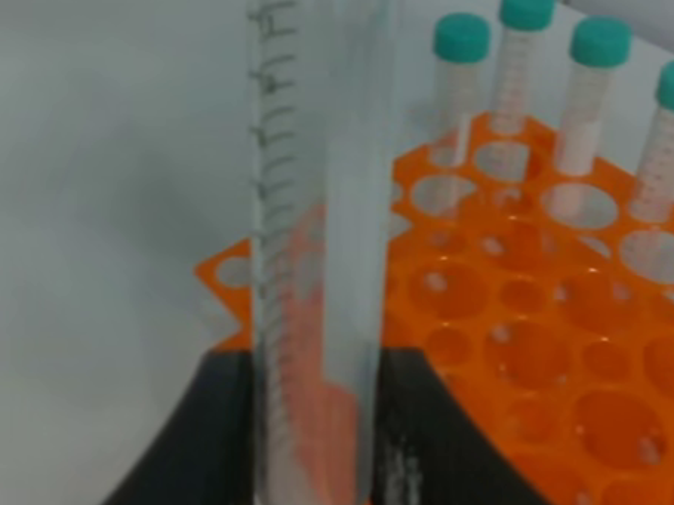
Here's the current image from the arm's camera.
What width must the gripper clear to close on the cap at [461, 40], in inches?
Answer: Approximately 0.8 in.
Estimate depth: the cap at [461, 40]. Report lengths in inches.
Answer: About 13.1 in from the camera.
